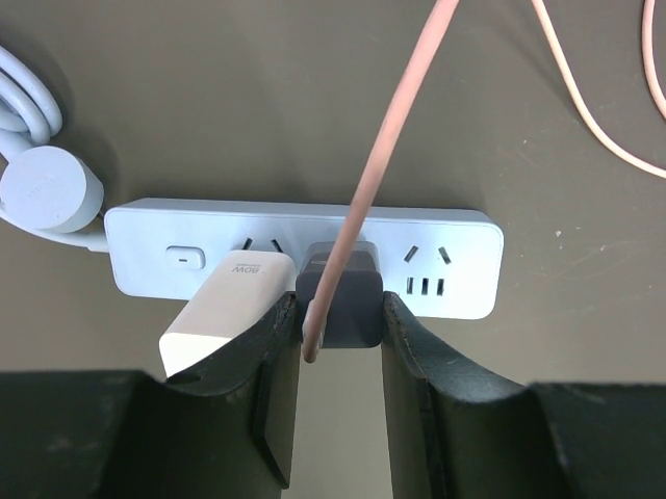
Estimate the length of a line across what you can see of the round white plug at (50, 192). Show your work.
Actual size ≈ 3.6 cm
Endpoints: (44, 230), (58, 147)
Apparent size = √((58 - 44)² + (230 - 147)²) = 84 px
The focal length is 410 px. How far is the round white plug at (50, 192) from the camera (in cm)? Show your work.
Distance from the camera = focal length × actual size / apparent size = 410 × 3.6 / 84 = 17.6 cm
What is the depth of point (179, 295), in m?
0.186
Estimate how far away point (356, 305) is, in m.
0.132
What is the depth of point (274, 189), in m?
0.192
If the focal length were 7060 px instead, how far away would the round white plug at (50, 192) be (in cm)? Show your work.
Distance from the camera = focal length × actual size / apparent size = 7060 × 3.6 / 84 = 302.6 cm
